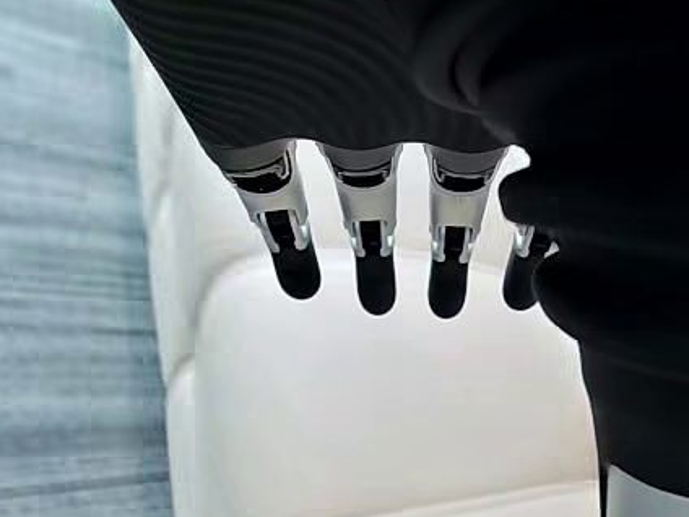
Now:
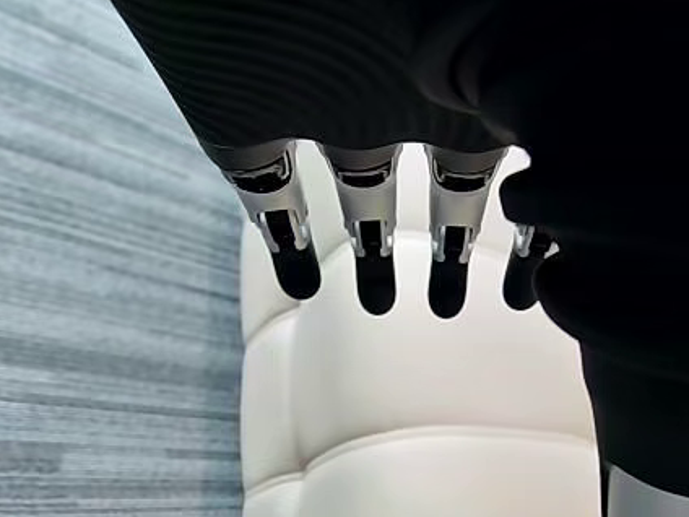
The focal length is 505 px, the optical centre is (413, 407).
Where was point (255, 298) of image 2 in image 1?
[167, 340]
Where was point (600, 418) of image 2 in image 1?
on the gripper
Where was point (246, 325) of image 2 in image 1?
[165, 372]
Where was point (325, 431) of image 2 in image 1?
out of view
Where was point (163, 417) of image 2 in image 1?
[89, 491]
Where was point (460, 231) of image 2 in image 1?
on the gripper
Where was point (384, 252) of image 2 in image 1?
on the gripper
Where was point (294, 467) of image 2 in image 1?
out of view
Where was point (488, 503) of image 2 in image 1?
out of view
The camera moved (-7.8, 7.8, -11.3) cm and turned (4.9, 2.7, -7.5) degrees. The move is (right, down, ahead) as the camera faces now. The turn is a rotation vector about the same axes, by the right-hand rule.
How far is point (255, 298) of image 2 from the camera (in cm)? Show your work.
Same point in image 1: (167, 340)
Lens distortion: small
With the camera's turn undone = (167, 340) rotated by (-4.9, -2.7, 7.5) degrees = (148, 349)
Parallax in x = 148 − 255 = -107 px
Pixels from centre = 148 − 413 = -265 px
Depth = (focal length × move right − pixels from centre × move ahead) ÷ parallax = (505 × (-7.8) − (-265) × (-11.3)) ÷ (-107) = (-3939 − 2994.5) ÷ (-107) = -6933.5 ÷ (-107) = 64.8 cm
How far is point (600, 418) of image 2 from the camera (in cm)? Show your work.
Same point in image 1: it moves with the camera, so can't triangulate
Estimated depth ≈ 6.9 cm
